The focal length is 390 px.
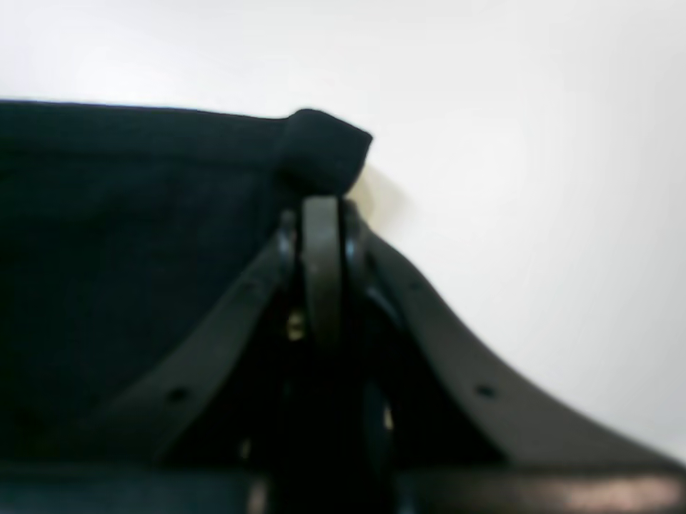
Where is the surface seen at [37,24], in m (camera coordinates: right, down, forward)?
(-0.092, -0.070, 0.114)

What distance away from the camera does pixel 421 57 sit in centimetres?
12.0

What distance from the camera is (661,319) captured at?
0.12 m

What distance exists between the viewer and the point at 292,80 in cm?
11.7

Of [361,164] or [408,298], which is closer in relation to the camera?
[408,298]

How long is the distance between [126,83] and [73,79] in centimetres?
1.6

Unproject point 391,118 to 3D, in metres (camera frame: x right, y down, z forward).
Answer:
(0.015, -0.042, 0.118)

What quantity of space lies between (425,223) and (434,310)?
1.82 inches

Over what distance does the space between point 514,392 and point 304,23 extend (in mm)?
116

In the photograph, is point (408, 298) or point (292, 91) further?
point (292, 91)

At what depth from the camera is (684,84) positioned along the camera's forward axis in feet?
0.41

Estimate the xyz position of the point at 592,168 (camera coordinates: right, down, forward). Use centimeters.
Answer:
(7.6, -2.7, 12.0)

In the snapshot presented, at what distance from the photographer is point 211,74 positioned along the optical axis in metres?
0.12

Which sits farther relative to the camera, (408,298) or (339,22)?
(339,22)

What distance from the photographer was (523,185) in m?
0.12

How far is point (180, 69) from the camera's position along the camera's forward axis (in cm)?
11.6

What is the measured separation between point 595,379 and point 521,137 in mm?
75

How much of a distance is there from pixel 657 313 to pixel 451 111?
0.283 feet

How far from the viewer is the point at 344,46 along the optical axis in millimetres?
119

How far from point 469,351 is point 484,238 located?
0.194 ft

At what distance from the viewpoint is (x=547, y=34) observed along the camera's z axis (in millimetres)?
122
